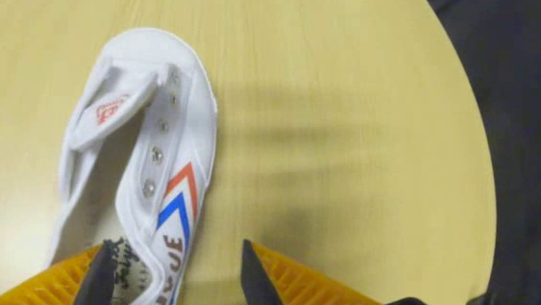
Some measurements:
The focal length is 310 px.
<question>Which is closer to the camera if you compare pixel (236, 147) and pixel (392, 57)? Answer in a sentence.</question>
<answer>Pretty sure it's pixel (236, 147).</answer>
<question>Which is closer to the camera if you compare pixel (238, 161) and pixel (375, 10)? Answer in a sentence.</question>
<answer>Pretty sure it's pixel (238, 161).</answer>
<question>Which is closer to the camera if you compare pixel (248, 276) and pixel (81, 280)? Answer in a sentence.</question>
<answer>Pretty sure it's pixel (81, 280).</answer>
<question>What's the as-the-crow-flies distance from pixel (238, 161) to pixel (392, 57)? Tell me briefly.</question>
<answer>Best guess: 0.239 m.</answer>
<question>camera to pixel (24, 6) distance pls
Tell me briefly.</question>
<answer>0.207 m, roughly.</answer>
